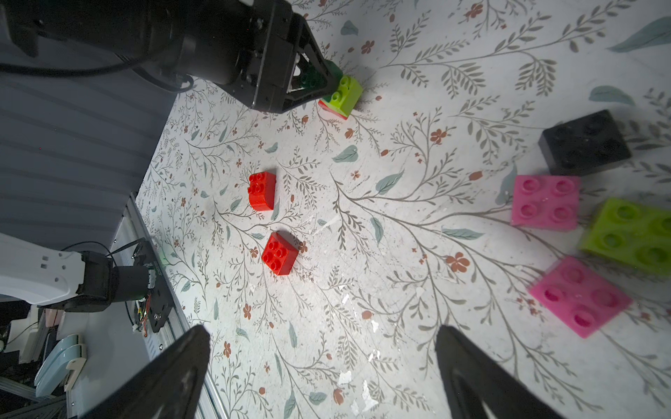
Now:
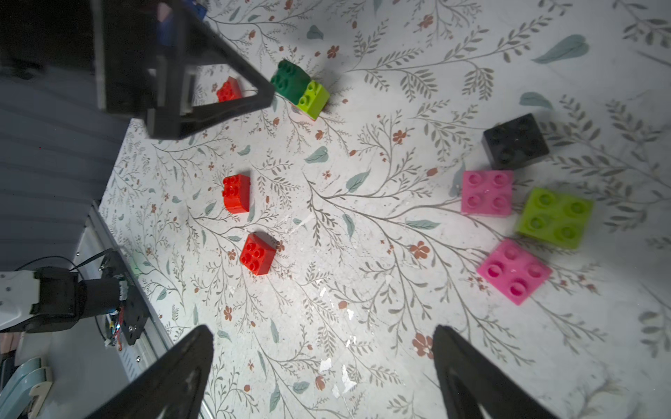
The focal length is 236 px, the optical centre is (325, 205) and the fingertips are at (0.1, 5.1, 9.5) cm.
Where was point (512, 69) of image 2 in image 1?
[580, 59]
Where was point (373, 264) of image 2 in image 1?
[402, 274]
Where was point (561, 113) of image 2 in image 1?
[646, 110]
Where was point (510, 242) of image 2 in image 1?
[573, 262]
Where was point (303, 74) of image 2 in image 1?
[337, 70]
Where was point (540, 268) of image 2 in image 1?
[614, 296]
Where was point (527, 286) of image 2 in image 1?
[597, 316]
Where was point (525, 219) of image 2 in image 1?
[595, 234]
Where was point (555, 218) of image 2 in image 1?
[639, 236]
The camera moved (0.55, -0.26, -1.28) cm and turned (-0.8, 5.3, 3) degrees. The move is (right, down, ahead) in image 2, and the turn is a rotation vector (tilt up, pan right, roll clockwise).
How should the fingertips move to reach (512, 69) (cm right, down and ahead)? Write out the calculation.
Match in image 1: (580, 59)
Lens distortion: small
Corrected for the turn = (580, 59) rotated by (0.8, -5.3, -3) degrees = (532, 56)
Parallax in x = 532 - 512 = 20 px
Pixels from centre = 532 - 325 = 207 px
Depth = (focal length * move right - pixels from centre * move ahead) / parallax = (236 * 0.55 - 207 * (-1.28)) / 20 = (129.8 - (-264.96)) / 20 = 394.76 / 20 = 19.7 cm
Right of the camera: about 15.7 cm
Down from the camera: about -10.6 cm
From the fingertips = (right, down, depth) - fingertips = (15.7, -10.6, 19.7) - (0.1, 5.1, 9.5) = (15.6, -15.7, 10.2) cm
Between the fingers? no
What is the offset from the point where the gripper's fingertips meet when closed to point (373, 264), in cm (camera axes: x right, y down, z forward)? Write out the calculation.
Match in image 1: (402, 274)
Lens distortion: small
Corrected for the turn = (402, 274) rotated by (0.8, -5.3, -3) degrees = (382, 265)
Parallax in x = 382 - 373 = 9 px, too small to triangulate
Depth by eye: about 23.4 cm
Right of the camera: about 4.8 cm
Down from the camera: about 5.5 cm
From the fingertips = (right, down, depth) - fingertips = (4.8, 5.5, 23.4) - (0.1, 5.1, 9.5) = (4.7, 0.4, 13.9) cm
Between the fingers? no
